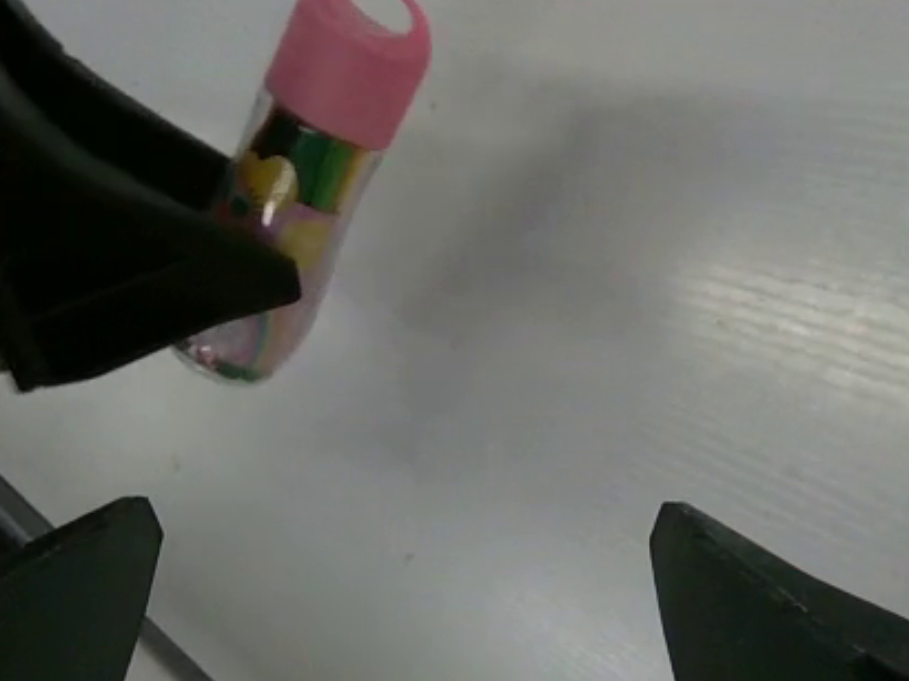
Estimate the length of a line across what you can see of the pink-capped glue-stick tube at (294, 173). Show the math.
Real size: about 3.8 cm
Edges: (240, 149), (355, 201)
Size in pixels = sqrt((355 - 240)^2 + (201 - 149)^2) = 126 px
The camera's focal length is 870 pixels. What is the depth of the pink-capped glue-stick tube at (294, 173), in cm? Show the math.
Distance = focal length * real size / size in pixels = 870 * 3.8 / 126 = 26.2 cm
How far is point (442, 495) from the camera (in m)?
0.33
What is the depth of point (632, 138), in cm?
28.8
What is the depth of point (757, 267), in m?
0.26
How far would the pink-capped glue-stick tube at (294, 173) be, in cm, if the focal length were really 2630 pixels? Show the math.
Distance = focal length * real size / size in pixels = 2630 * 3.8 / 126 = 79.3 cm
